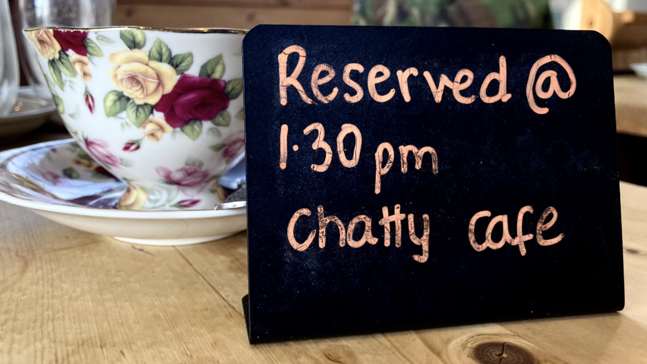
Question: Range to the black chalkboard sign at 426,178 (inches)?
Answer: 9 in

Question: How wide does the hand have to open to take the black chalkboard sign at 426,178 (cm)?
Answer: 12 cm

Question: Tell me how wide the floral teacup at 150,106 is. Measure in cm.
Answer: 9 cm

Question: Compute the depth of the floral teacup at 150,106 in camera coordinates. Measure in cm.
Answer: 28 cm

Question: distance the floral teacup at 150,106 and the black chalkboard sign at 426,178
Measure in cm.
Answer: 11 cm

